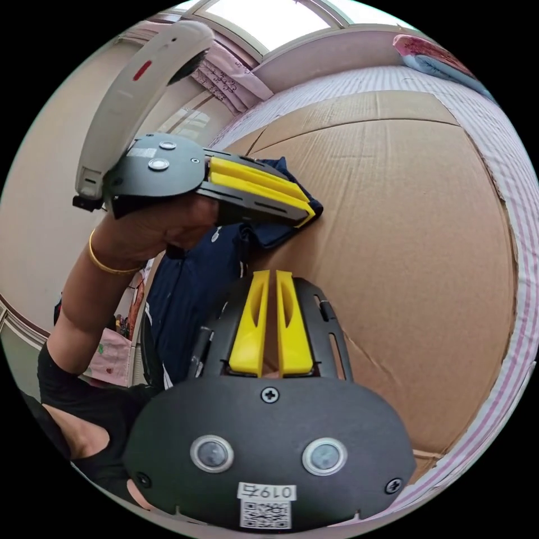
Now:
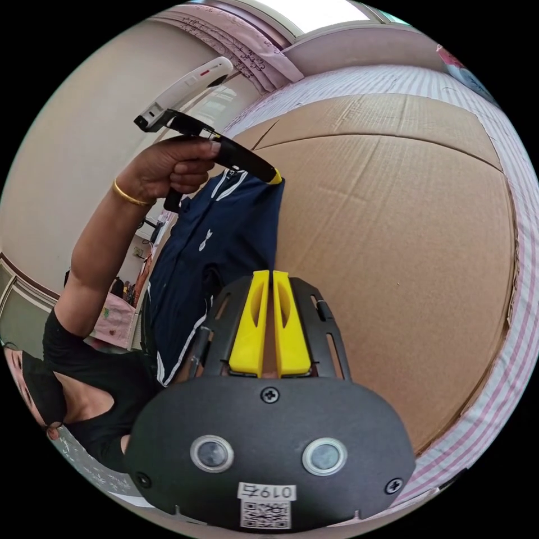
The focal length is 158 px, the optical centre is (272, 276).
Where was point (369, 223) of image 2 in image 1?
[382, 171]
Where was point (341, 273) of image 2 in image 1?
[378, 203]
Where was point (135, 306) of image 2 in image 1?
[130, 338]
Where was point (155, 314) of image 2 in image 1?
[159, 330]
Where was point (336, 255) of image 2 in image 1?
[367, 194]
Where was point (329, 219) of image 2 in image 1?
[349, 176]
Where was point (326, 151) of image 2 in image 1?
[324, 139]
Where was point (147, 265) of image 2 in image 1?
[140, 292]
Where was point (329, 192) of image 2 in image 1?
[341, 161]
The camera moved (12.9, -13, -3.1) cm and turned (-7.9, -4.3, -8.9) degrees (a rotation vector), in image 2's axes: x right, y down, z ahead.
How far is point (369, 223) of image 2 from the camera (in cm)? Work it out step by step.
Same point in image 1: (382, 171)
Lens distortion: too large to triangulate
Depth: about 23.2 cm
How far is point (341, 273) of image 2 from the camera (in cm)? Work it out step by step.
Same point in image 1: (378, 203)
Lens distortion: too large to triangulate
Depth: about 24.0 cm
